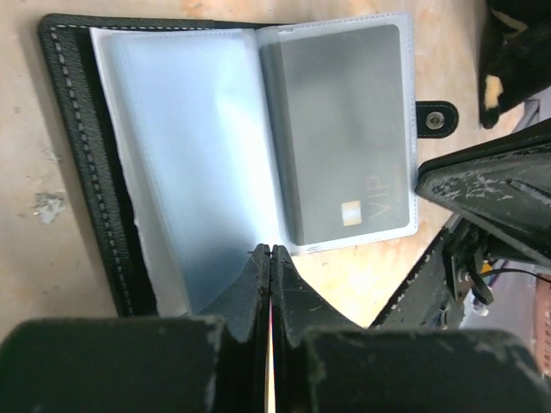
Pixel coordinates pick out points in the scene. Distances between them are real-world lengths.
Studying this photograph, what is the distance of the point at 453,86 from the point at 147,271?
0.989ft

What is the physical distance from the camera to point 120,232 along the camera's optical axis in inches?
4.57

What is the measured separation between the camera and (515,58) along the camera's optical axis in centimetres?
33.6

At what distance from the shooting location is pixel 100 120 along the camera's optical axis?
10.8 centimetres

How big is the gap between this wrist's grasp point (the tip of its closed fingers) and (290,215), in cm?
2.1

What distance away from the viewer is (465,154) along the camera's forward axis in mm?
157

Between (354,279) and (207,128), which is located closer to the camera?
(207,128)

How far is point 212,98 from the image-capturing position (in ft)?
0.426

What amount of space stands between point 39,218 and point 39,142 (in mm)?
21

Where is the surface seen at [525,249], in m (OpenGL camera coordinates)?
(0.110, -0.019, -0.164)

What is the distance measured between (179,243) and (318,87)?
0.081 metres

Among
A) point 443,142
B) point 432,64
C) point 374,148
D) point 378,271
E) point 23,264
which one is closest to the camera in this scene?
point 23,264

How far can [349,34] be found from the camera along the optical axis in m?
0.144

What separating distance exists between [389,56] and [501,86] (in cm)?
29.3

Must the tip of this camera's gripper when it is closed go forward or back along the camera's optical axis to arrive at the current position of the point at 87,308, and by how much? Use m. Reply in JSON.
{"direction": "back", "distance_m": 0.035}

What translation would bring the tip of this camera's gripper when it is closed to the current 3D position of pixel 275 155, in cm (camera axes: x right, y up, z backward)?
(0.2, 4.1, -0.7)

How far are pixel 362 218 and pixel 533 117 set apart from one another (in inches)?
21.62

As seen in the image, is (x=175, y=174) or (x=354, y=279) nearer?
(x=175, y=174)

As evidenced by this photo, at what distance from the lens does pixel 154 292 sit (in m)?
0.126

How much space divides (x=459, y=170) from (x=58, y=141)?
14.5 cm

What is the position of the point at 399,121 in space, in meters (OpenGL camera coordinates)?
(0.052, 0.036, -0.156)

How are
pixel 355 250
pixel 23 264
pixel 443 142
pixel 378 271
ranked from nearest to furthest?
pixel 23 264 < pixel 355 250 < pixel 378 271 < pixel 443 142

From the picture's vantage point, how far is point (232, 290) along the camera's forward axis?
0.098m

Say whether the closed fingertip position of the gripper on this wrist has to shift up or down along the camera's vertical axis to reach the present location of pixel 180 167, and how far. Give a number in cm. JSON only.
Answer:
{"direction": "up", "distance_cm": 3.2}

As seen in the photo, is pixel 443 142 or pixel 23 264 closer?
pixel 23 264

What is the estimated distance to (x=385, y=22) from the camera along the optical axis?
14.3 cm

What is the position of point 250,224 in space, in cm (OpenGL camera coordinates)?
(-1.0, -0.7, -14.8)
